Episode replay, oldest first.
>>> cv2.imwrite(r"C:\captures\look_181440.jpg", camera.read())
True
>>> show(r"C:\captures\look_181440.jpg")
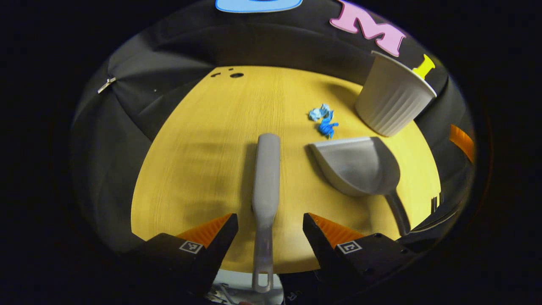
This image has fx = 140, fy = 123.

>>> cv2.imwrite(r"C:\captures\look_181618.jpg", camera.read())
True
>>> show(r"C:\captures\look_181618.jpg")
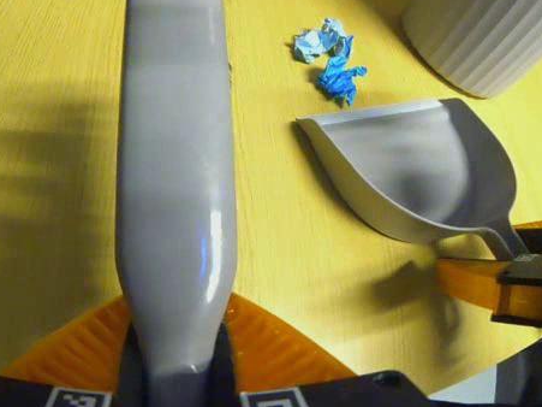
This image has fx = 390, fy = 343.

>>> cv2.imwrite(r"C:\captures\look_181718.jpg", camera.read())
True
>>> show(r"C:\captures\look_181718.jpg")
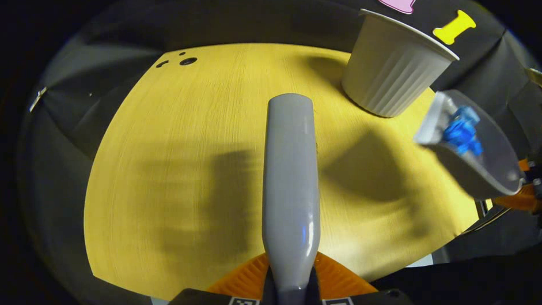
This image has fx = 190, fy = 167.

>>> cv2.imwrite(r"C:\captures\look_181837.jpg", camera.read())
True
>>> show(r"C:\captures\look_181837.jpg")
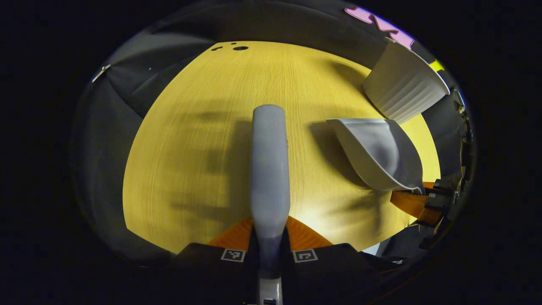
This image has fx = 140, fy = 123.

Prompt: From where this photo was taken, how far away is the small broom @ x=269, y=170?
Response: 4.2 inches

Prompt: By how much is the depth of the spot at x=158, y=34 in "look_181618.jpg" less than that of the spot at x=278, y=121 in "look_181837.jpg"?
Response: 0.9 inches

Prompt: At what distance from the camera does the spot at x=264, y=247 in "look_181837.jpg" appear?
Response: 3.5 inches

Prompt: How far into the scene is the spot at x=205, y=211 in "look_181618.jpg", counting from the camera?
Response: 4.1 inches

